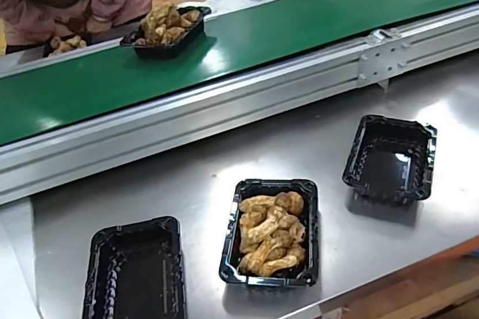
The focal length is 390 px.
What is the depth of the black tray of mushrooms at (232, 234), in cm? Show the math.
Opposite edges: (269, 179), (269, 288)
True size ≈ 15.6 cm
Size in the image = 288 − 179 = 109 px
Depth = focal length × true size / size in the image = 390 × 15.6 / 109 = 55.8 cm
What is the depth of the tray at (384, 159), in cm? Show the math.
Opposite edges: (348, 156), (433, 170)
True size ≈ 14.3 cm
Size in the image = √((433 − 348)² + (170 − 156)²) = 86 px
Depth = focal length × true size / size in the image = 390 × 14.3 / 86 = 64.8 cm
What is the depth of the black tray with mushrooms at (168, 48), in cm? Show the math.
Opposite edges: (121, 46), (209, 8)
True size ≈ 19.3 cm
Size in the image = √((209 − 121)² + (46 − 8)²) = 96 px
Depth = focal length × true size / size in the image = 390 × 19.3 / 96 = 78.4 cm
